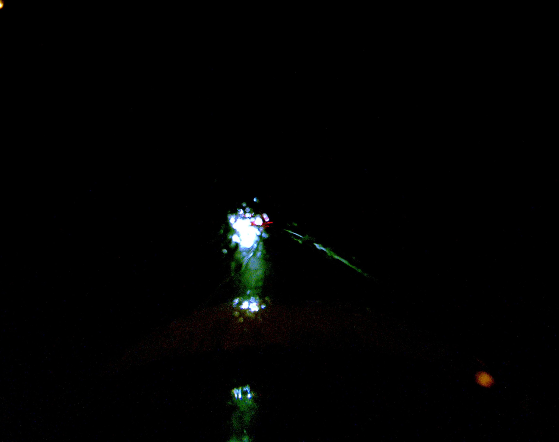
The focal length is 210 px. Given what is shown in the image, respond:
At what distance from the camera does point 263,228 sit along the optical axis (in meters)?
49.7

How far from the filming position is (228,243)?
15.2 meters

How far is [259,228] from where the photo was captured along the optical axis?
163 feet

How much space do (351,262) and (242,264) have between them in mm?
3927

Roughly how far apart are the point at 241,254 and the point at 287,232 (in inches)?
706

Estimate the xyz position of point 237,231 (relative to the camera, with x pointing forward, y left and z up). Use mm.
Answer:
(32724, 7180, -1836)

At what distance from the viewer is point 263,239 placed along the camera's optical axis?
17830mm

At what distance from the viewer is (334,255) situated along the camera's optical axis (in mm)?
8989

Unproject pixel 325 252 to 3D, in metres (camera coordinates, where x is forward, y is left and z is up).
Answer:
(10.26, -2.08, -1.58)

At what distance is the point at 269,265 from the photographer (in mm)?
7499

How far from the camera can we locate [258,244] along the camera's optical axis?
45.9ft

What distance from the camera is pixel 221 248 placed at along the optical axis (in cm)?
1214

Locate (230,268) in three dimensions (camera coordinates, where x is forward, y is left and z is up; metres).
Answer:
(6.88, 1.74, -1.58)

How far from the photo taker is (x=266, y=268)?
23.5ft
